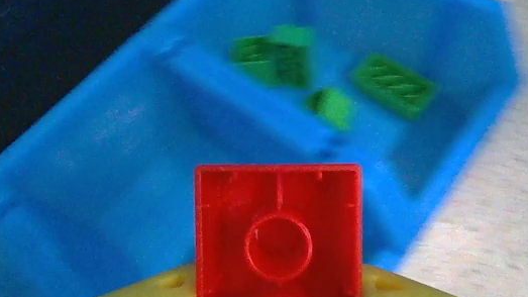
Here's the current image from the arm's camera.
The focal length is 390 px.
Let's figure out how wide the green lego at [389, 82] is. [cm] 3.6 centimetres
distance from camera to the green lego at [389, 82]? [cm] 34.6 centimetres
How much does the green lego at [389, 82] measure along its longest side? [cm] 6.9 centimetres
